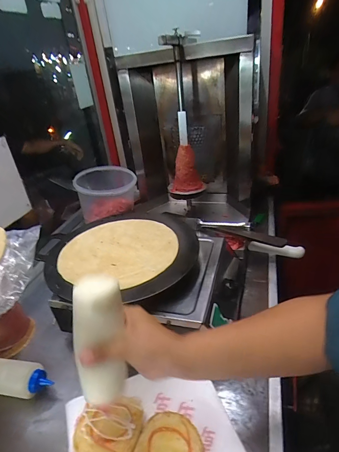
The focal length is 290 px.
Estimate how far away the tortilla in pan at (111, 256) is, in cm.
67.1
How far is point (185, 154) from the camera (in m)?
0.815
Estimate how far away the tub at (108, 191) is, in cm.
103.6
